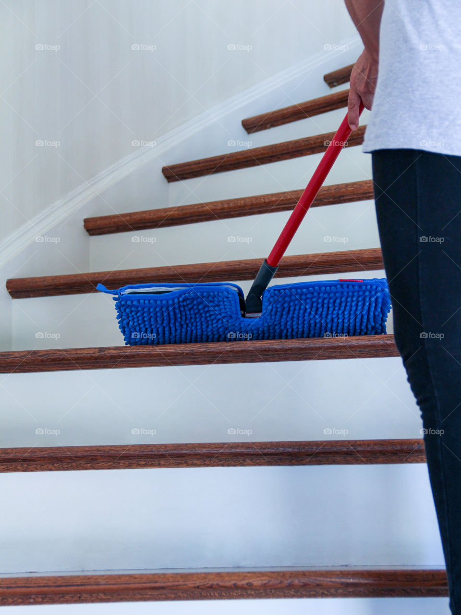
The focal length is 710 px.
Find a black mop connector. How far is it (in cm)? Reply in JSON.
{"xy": [259, 289], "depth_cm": 103.1}
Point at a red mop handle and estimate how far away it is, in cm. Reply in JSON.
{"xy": [310, 191], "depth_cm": 102.0}
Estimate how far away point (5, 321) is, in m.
1.16
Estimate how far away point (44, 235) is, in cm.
130.3
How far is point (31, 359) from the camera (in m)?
0.94
